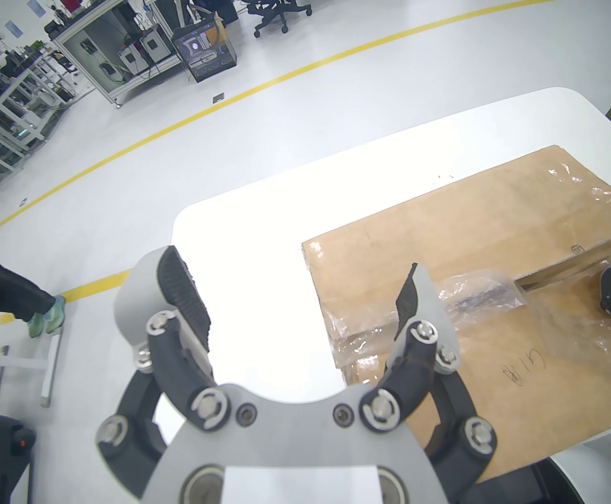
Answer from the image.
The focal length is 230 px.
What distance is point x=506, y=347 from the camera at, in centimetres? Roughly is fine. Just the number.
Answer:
18
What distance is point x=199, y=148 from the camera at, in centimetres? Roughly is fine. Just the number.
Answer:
178
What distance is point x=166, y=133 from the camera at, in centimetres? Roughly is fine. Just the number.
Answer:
201
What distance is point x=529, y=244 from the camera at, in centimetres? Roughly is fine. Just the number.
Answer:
20
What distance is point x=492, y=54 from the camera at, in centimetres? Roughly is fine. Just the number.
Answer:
136
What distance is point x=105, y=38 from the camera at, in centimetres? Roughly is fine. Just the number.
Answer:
220
